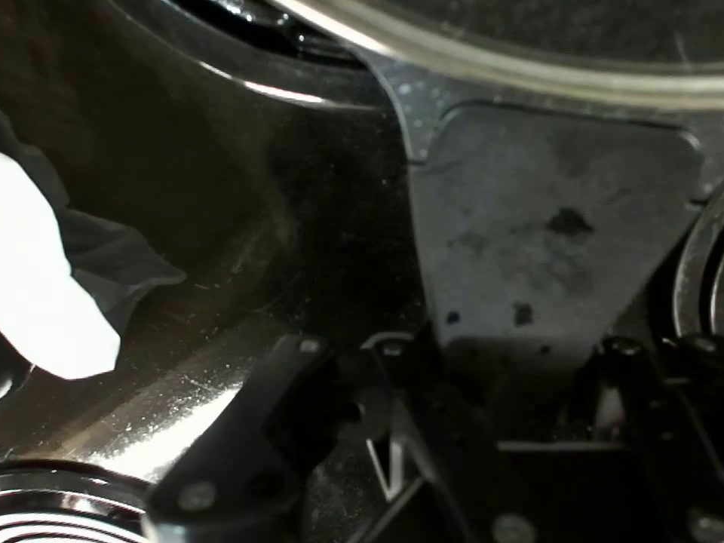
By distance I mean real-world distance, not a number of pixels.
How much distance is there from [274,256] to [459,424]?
0.437 ft

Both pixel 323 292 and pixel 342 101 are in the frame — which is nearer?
pixel 342 101

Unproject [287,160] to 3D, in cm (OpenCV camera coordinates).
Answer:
(-2.5, -3.8, 19.0)

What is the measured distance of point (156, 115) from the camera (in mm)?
189

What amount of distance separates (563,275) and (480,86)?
37mm

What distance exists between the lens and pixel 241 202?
0.202 metres

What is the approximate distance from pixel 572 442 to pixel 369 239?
11.3 cm

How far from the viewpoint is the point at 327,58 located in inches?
6.71

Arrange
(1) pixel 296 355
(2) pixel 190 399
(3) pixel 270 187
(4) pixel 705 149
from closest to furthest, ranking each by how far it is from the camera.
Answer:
(4) pixel 705 149 < (1) pixel 296 355 < (3) pixel 270 187 < (2) pixel 190 399

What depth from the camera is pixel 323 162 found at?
0.188 metres

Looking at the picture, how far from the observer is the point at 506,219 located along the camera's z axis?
0.088m

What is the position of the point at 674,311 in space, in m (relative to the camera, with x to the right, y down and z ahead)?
(0.107, 0.014, 0.186)

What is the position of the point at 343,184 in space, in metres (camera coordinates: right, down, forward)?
(-0.006, -0.030, 0.192)

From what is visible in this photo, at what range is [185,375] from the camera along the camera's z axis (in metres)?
0.257

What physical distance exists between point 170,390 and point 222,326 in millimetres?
53

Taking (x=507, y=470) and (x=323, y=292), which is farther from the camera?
(x=323, y=292)

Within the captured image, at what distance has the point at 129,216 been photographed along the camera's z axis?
21.4cm

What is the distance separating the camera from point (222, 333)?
0.784 feet

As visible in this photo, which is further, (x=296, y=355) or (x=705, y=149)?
(x=296, y=355)

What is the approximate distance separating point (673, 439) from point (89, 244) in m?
0.212

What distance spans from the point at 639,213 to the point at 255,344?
184 millimetres

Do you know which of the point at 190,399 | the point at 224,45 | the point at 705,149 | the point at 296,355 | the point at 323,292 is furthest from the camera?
the point at 190,399

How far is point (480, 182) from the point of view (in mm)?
84
